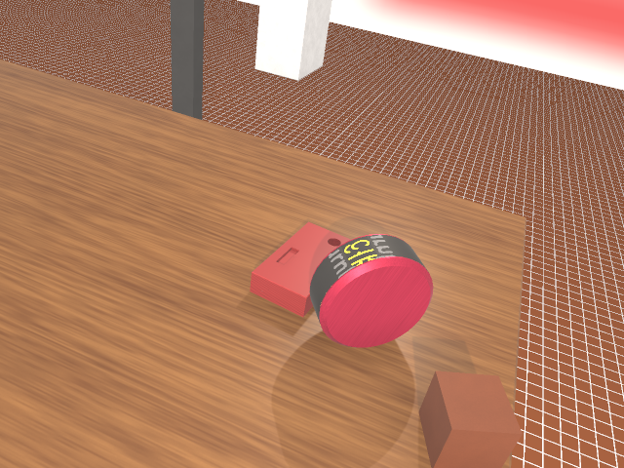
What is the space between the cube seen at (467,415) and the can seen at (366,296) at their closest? around 5.6 centimeters
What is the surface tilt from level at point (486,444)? around 90°
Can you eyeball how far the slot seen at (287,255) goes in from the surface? around 0.3 centimeters
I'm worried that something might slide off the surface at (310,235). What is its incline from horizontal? around 0°
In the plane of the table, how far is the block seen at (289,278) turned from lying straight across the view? around 62°
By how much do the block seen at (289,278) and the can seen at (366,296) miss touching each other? around 0.9 centimeters
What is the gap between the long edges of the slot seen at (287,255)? around 0.8 centimeters
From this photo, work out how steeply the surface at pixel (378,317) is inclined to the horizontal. around 90°
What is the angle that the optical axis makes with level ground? around 34°
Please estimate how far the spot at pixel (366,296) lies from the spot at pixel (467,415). around 9.6 centimeters
